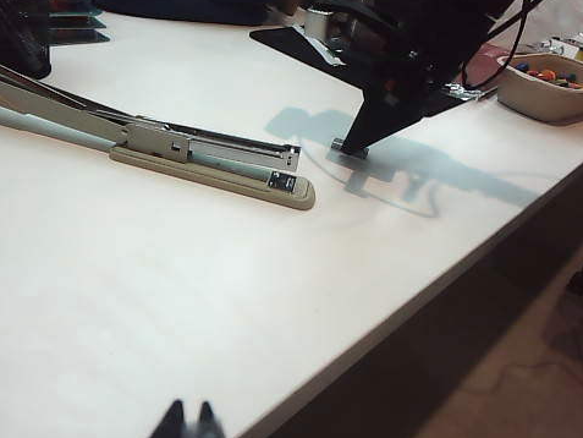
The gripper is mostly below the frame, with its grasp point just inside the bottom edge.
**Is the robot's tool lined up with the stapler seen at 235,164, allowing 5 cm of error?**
no

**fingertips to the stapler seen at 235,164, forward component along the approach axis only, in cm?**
roughly 32.5 cm

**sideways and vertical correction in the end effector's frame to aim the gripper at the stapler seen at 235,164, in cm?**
left 0.1 cm, down 10.5 cm

